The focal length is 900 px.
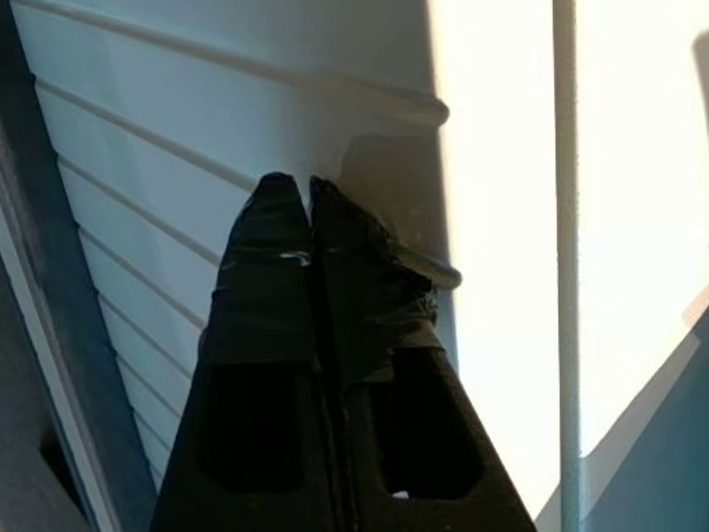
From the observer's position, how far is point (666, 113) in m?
0.128

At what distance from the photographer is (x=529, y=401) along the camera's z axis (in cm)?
13.2

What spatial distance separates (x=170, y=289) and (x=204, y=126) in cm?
5.9

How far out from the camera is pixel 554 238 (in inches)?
4.85

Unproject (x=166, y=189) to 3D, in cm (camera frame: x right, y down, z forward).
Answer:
(-3.9, -1.6, 18.2)

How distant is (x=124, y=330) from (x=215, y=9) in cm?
12.9

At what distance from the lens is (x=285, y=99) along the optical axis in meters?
0.131

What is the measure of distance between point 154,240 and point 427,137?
105mm

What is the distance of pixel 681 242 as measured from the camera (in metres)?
0.140

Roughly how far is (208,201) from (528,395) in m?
0.070

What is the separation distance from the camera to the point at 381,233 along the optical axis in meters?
0.121

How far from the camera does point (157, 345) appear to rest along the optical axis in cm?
23.1

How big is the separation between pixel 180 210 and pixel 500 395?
8.1 cm

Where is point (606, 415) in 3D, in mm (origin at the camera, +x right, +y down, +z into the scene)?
(37, 23, 144)

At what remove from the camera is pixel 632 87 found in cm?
12.2

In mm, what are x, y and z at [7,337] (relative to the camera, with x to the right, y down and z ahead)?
(-212, 44, 526)

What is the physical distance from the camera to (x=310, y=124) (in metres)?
0.128

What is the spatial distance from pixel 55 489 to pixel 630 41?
551 mm
